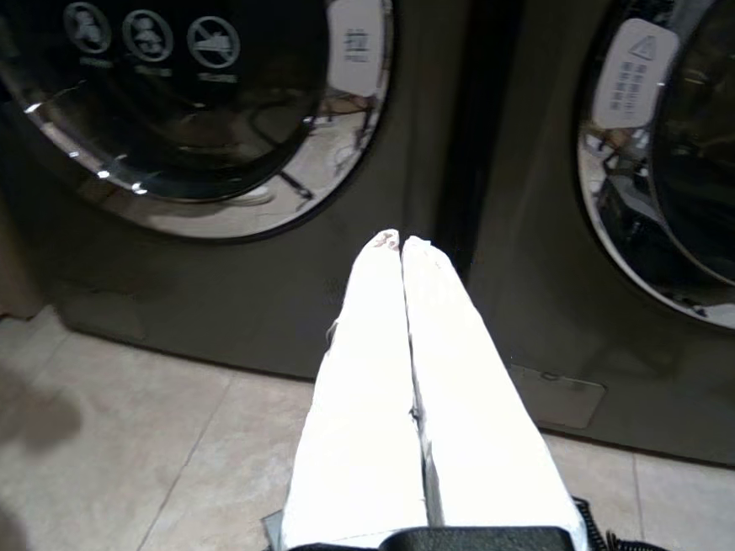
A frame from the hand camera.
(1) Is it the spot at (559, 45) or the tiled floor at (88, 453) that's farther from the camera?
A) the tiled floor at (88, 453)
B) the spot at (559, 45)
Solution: A
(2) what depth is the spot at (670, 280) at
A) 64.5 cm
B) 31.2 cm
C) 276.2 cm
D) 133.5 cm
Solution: A
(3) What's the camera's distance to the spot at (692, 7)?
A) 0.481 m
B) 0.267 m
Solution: A
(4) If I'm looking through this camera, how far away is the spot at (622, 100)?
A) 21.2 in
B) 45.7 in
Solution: A
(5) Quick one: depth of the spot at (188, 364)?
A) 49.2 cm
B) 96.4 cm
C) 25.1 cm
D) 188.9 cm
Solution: B
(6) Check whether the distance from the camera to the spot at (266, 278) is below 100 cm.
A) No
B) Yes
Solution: B
